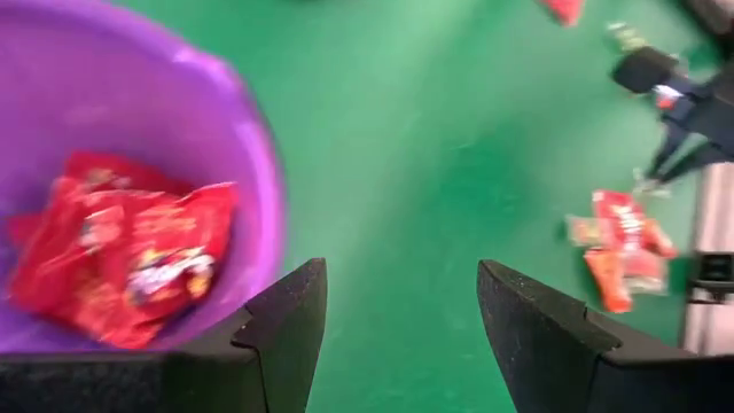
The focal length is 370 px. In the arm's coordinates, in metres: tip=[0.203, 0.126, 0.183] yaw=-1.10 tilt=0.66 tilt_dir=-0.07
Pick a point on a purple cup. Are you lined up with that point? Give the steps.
Purple cup: at (112, 90)
Spot straight below the gripper: (292, 283)
Offset right in the picture: about -0.105 m
Offset up in the picture: about 0.086 m
Picture right, in the arm's axes = (cos(yaw), sin(yaw)) = (cos(-1.10), sin(-1.10)) = (0.454, -0.891)
Picture up, in the arm's axes = (-sin(yaw), cos(yaw)) = (0.891, 0.454)
Move = offset right * picture right + offset up * picture up = -0.105 * (0.454, -0.891) + 0.086 * (0.891, 0.454) = (0.029, 0.133) m
Target = tip + move = (0.203, 0.126) + (0.029, 0.133) = (0.232, 0.259) m
Distance to move = sqrt(0.029^2 + 0.133^2) = 0.136 m
Lined up (within 0.02 m)? 0.136 >= 0.02, so no
